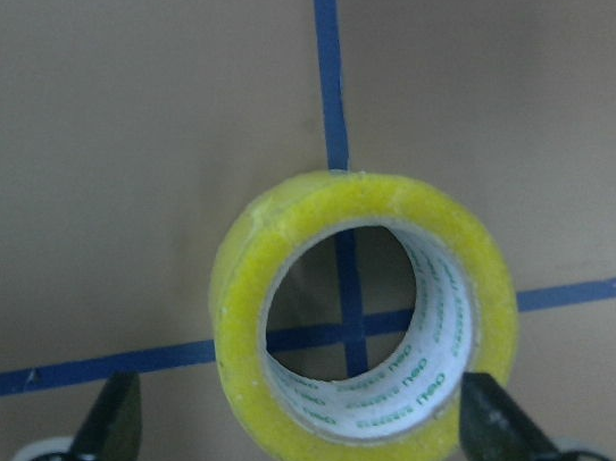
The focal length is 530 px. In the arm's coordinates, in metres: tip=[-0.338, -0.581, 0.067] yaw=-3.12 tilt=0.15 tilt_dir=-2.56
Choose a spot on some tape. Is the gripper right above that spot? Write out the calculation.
Tape: at (392, 415)
Going straight down, the gripper lands at: (263, 321)
Offset right in the picture ≈ 0.046 m
Offset up in the picture ≈ -0.031 m
Picture right, in the arm's axes = (cos(yaw), sin(yaw)) = (cos(-3.12), sin(-3.12)) = (-1.000, -0.022)
Picture up, in the arm's axes = (-sin(yaw), cos(yaw)) = (0.022, -1.000)
Move = offset right × picture right + offset up × picture up = 0.046 × (-1.000, -0.022) + (-0.031) × (0.022, -1.000) = (-0.047, 0.030) m
Target = tip + move = (-0.338, -0.581) + (-0.047, 0.030) = (-0.385, -0.551) m
Distance to move = √((-0.047)² + 0.030²) = 0.056 m
Lined up (within 0.02 m)? 0.056 ≥ 0.02, so no
